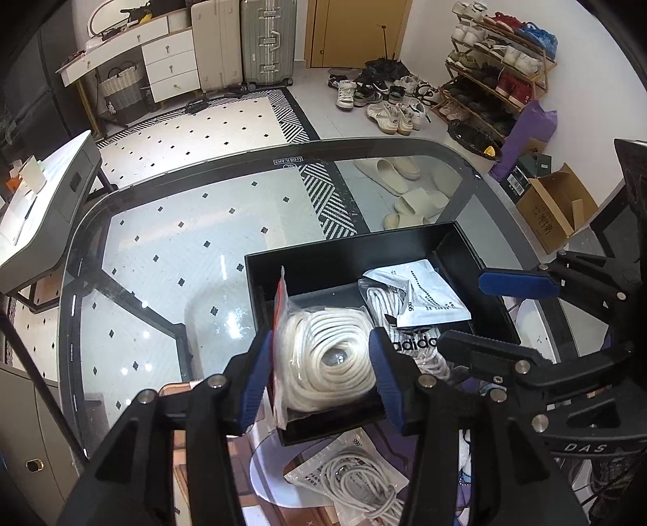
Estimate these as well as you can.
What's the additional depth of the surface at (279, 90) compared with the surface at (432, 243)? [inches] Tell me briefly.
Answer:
Relative to the surface at (432, 243), the surface at (279, 90) is further back by 43.1 inches.
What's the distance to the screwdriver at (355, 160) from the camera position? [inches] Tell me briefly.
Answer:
I can't find the screwdriver in this picture.
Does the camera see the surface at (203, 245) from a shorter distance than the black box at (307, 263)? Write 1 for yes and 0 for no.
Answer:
0
